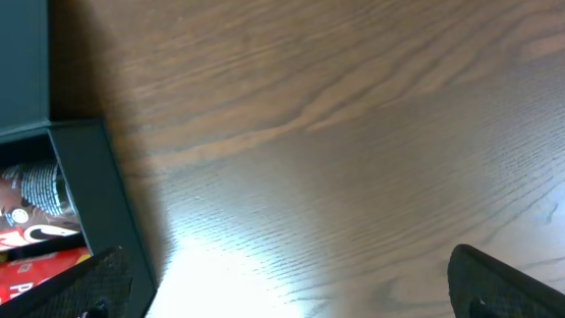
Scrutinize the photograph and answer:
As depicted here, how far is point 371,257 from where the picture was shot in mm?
351

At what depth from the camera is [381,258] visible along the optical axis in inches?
13.87

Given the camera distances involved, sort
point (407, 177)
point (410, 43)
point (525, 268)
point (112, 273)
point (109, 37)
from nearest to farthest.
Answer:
point (112, 273)
point (109, 37)
point (410, 43)
point (407, 177)
point (525, 268)

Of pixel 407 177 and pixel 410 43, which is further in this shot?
pixel 407 177

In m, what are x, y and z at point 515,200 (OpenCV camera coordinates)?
(0.252, 0.045, 0.354)

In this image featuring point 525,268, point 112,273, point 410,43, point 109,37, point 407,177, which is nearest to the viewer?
point 112,273

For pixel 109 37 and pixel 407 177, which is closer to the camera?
pixel 109 37

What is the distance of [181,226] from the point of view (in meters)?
0.329

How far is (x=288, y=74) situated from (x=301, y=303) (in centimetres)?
23.7

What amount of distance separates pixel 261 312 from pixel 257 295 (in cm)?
2.1

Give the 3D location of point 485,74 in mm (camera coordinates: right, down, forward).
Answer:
(204, -85, 327)

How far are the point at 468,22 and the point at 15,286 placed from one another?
0.461 meters

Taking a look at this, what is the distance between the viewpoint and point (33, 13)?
247 millimetres

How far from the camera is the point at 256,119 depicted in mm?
316

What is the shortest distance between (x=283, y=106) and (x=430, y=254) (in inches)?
8.80

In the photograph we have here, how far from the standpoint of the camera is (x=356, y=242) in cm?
34.7

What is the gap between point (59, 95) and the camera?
29.8cm

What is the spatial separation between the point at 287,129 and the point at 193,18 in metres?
0.133

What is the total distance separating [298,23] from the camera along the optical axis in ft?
0.999

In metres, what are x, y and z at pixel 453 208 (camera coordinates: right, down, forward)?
(0.182, 0.052, 0.349)

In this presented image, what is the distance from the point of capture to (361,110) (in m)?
0.323

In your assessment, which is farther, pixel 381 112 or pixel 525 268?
pixel 525 268

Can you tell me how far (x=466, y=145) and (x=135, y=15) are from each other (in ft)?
1.131
